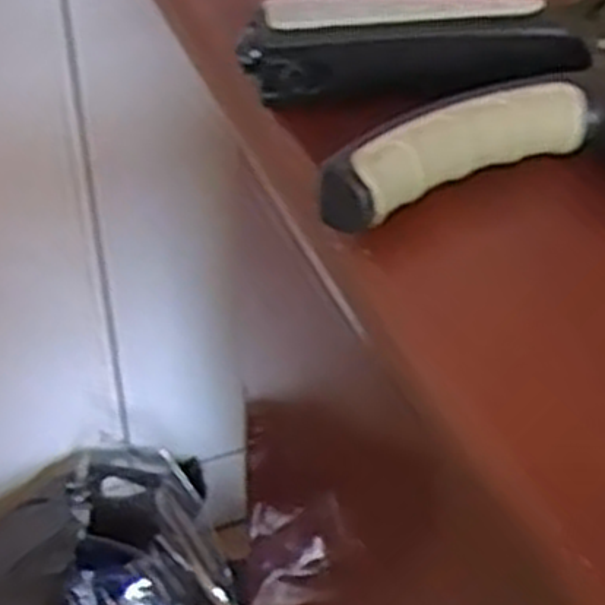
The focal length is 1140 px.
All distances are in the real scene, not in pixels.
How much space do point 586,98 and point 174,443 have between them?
0.68 metres

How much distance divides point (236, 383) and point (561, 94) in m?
0.64

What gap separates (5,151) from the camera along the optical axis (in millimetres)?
814

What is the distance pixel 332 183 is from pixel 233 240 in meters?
0.54

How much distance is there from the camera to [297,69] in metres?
0.35

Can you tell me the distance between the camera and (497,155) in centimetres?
32.7

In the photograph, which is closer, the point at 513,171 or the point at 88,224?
the point at 513,171

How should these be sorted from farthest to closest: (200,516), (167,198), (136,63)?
(200,516), (167,198), (136,63)

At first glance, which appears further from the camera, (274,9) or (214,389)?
(214,389)

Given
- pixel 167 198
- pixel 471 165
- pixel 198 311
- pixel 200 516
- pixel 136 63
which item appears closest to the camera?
pixel 471 165

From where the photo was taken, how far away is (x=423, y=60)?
350mm

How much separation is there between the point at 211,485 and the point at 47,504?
0.584 feet

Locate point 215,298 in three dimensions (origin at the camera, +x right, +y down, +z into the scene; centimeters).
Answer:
(-6.8, -0.3, 88.3)

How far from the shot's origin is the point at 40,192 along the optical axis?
33.07 inches

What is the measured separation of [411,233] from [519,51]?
68mm

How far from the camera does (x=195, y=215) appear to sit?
0.82 meters

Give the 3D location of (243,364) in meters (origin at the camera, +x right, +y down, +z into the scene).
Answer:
(-0.048, 0.051, 0.926)

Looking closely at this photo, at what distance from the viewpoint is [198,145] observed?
784mm

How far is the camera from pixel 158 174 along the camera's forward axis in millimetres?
791

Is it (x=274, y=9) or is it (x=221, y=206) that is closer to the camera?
(x=274, y=9)

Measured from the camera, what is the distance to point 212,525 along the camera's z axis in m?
1.00

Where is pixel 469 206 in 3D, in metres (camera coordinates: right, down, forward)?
(0.046, -0.026, 0.329)

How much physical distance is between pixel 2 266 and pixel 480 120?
2.110 ft
